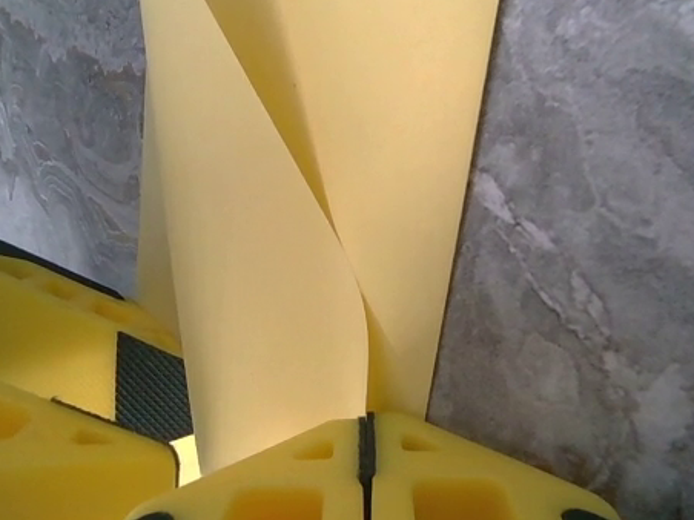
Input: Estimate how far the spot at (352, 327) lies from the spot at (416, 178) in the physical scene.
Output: Approximately 2.7cm.
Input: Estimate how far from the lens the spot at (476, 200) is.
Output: Approximately 8.0cm.
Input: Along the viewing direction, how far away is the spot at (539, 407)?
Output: Approximately 7.8cm.
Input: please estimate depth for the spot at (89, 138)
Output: Approximately 16.8cm.
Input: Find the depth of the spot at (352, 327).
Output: Approximately 9.7cm.
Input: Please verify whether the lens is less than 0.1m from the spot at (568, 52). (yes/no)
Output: Yes.
